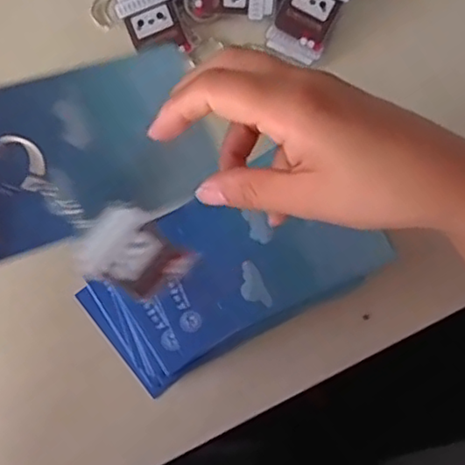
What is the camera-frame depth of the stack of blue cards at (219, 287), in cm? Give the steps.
Edges: (131, 370), (382, 231)
Physical size across the line of sight ≈ 16.9 cm
Size in pixels = √((382 − 131)² + (370 − 231)²) = 287 px
Focal length ≈ 630 px
Depth = focal length × physical size ÷ size in pixels = 630 × 16.9 ÷ 287 = 37.1 cm
